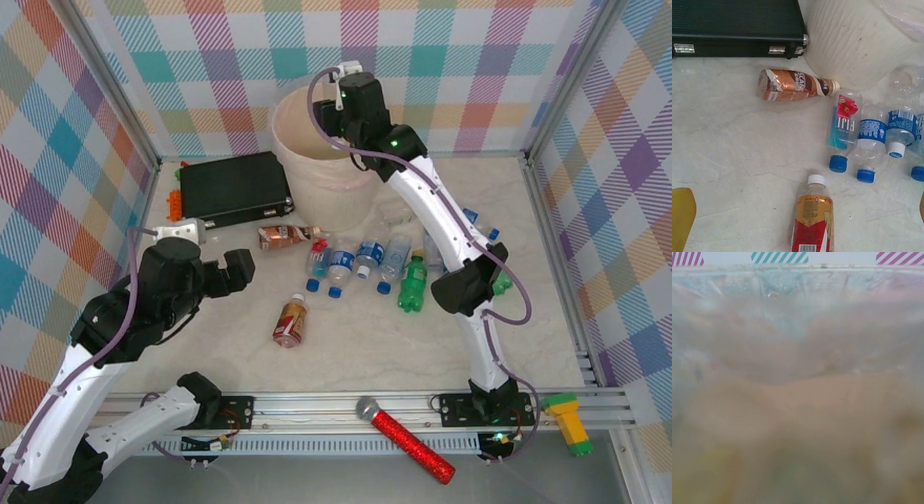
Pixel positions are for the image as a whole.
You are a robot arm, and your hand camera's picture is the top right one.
is the black case @ (719, 10) more right than the gripper fingers
True or false?
false
is the white cap @ (816, 179) more right than the gripper fingers
True or false?
true
For the tool to point directly at the black case @ (719, 10), does it move up or down in the camera picture?
up
